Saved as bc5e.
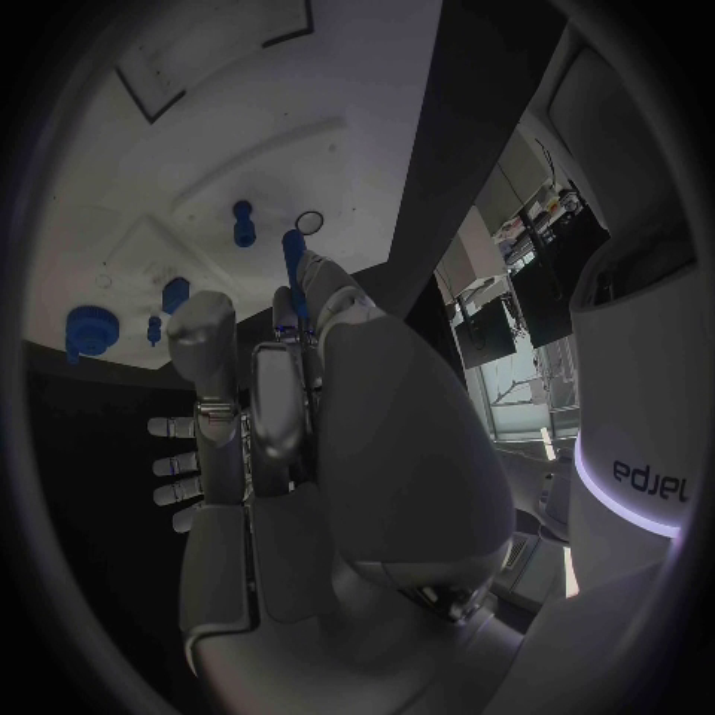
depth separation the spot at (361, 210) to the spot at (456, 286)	115 centimeters
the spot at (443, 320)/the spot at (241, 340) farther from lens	The spot at (443, 320)
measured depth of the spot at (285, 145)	8 centimeters
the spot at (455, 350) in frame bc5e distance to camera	124 centimeters
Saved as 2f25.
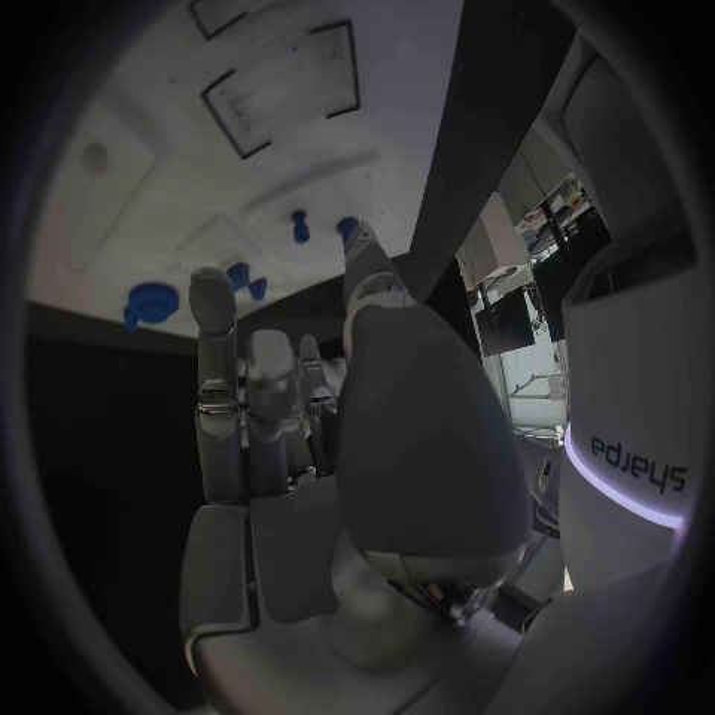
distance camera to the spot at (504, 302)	124 centimeters
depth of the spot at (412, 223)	21 centimeters
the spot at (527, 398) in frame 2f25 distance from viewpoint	236 centimeters
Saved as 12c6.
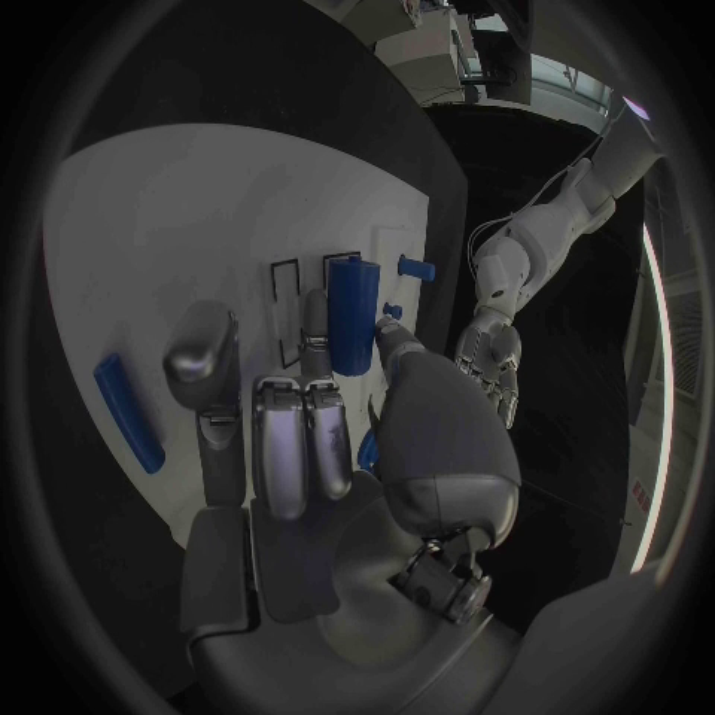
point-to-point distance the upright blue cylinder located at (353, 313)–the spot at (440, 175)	34 centimeters
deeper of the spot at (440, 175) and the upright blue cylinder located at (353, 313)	The spot at (440, 175)
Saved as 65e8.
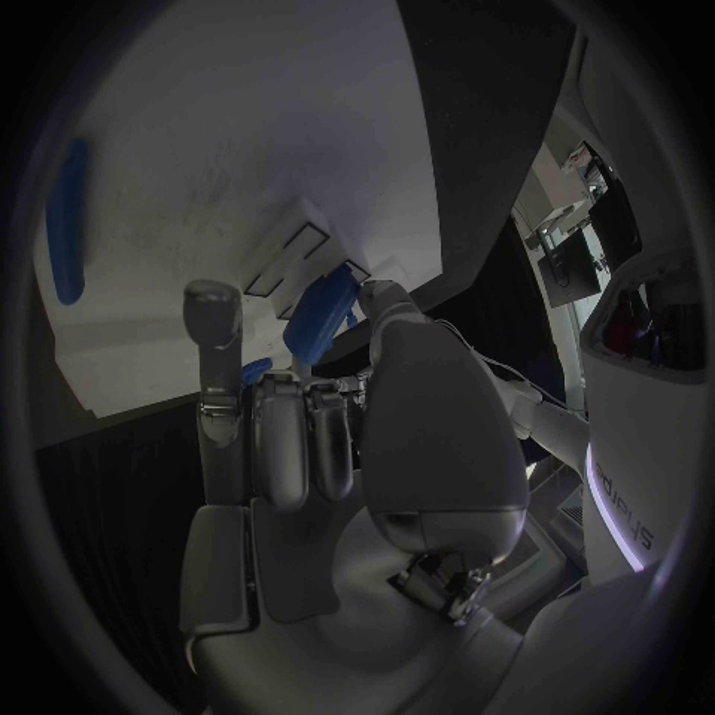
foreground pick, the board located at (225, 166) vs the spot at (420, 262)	The board located at (225, 166)
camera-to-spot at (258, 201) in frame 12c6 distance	10 centimeters
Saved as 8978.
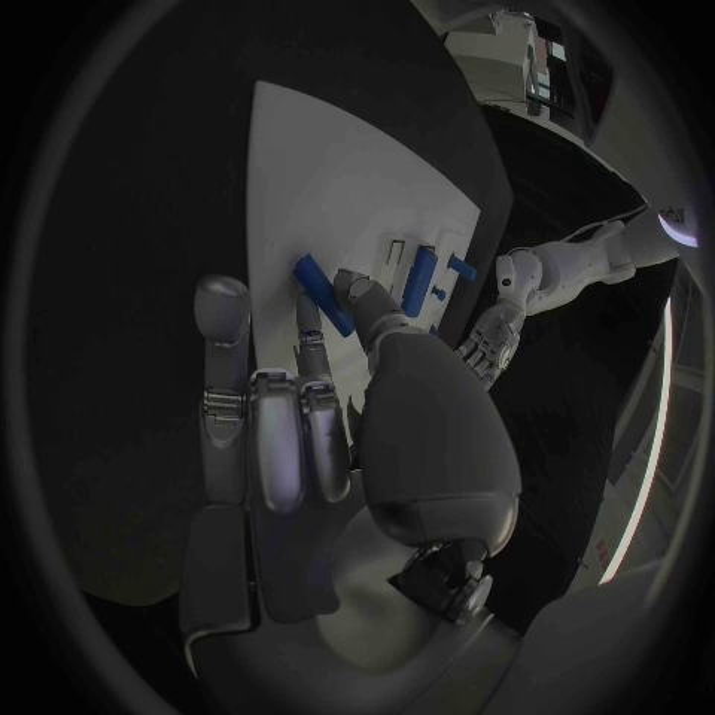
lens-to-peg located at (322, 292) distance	13 centimeters
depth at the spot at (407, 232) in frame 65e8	15 centimeters
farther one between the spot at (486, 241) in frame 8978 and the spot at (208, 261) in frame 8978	The spot at (486, 241) in frame 8978
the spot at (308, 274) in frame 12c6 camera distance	13 centimeters
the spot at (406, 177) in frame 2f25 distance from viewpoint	15 centimeters
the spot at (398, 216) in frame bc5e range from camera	18 centimeters
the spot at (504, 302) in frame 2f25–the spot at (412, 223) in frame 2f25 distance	151 centimeters
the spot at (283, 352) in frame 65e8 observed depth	32 centimeters
